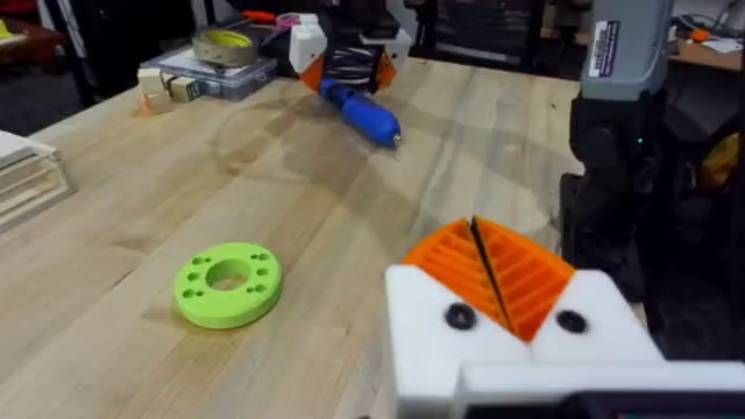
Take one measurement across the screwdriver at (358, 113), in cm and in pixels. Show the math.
Real span ≈ 4.6 cm
Edge pixels: (350, 124), (370, 99)
Span in the image = sqrt((370 - 350)^2 + (124 - 99)^2) = 32 px
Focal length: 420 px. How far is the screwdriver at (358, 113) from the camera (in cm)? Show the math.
Distance = focal length * real span / span in the image = 420 * 4.6 / 32 = 60.4 cm
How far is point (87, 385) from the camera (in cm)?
30.0
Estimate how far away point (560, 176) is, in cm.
55.2
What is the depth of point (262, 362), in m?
0.321
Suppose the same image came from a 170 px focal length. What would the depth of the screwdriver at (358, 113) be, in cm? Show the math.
Distance = focal length * real span / span in the image = 170 * 4.6 / 32 = 24.4 cm
